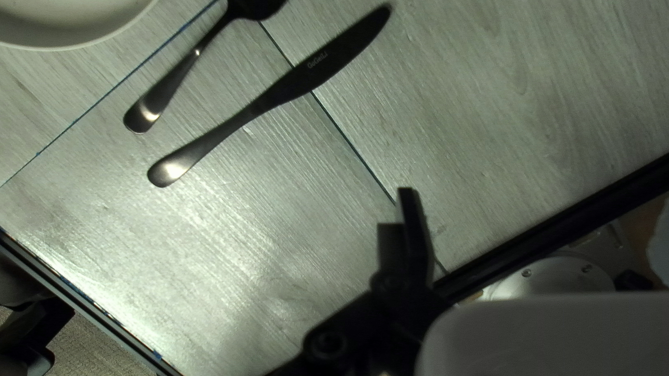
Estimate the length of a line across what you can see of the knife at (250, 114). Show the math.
Real size ≈ 24.0 cm
Opposite edges: (152, 183), (388, 19)
Apparent size = √((388 - 152)² + (183 - 19)²) = 287 px
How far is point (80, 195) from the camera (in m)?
0.37
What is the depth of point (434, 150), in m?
0.35
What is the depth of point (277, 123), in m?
0.34
